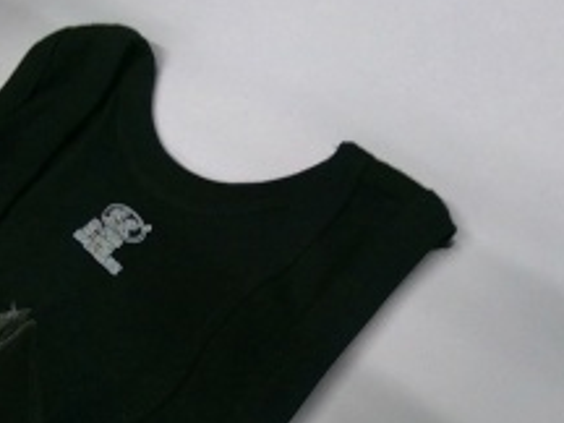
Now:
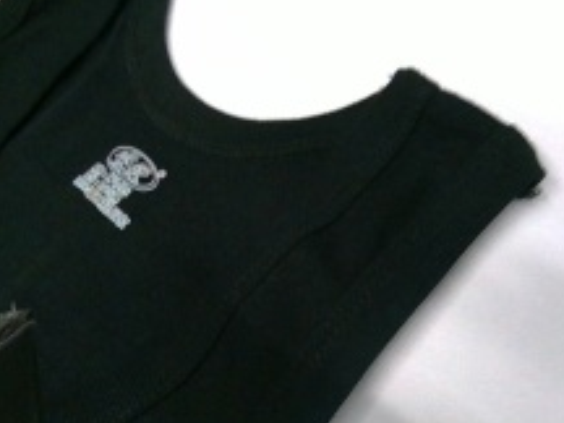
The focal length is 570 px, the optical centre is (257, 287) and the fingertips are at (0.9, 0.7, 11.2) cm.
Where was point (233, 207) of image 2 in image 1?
[207, 256]
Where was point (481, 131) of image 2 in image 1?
[407, 194]
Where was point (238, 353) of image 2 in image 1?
[209, 378]
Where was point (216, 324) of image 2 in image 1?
[191, 354]
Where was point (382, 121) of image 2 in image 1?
[328, 185]
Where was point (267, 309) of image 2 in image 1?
[233, 341]
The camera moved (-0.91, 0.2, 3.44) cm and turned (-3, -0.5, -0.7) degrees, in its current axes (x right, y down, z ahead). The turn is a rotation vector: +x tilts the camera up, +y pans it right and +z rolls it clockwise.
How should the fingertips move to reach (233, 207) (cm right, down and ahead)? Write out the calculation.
Same point in image 1: (207, 256)
Lens distortion: small
Corrected for the turn = (207, 256) rotated by (3, 0.5, 0.7) degrees = (212, 225)
Shift in x = 212 - 233 = -21 px
Pixels from centre = 212 - 257 = -45 px
Depth = (focal length · move right - pixels from centre · move ahead) / shift = (570 · (-0.91) - (-45) · 3.44) / (-21) = (-518.7 - (-154.8)) / (-21) = -363.9 / (-21) = 17.3 cm
Right of the camera = (x - centre x) · depth / focal length = (233 - 257) · 17.3 / 570 = -0.7 cm
Down from the camera = (y - centre y) · depth / focal length = (207 - 287) · 17.3 / 570 = -2.4 cm
Offset = (right, down, depth) - fingertips = (-0.7, -2.4, 17.3) - (0.9, 0.7, 11.2) = (-1.6, -3.1, 6.1) cm
Between the fingers? no
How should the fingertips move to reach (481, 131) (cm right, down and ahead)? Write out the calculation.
Same point in image 1: (407, 194)
Lens distortion: small
Corrected for the turn = (407, 194) rotated by (3, 0.5, 0.7) degrees = (415, 165)
Shift in x = 415 - 481 = -66 px
Pixels from centre = 415 - 257 = 158 px
Depth = (focal length · move right - pixels from centre · move ahead) / shift = (570 · (-0.91) - 158 · 3.44) / (-66) = (-518.7 - 543.52) / (-66) = -1062.22 / (-66) = 16.1 cm
Right of the camera = (x - centre x) · depth / focal length = (481 - 257) · 16.1 / 570 = 6.3 cm
Down from the camera = (y - centre y) · depth / focal length = (131 - 287) · 16.1 / 570 = -4.4 cm
Offset = (right, down, depth) - fingertips = (6.3, -4.4, 16.1) - (0.9, 0.7, 11.2) = (5.4, -5.1, 4.9) cm
Between the fingers? no
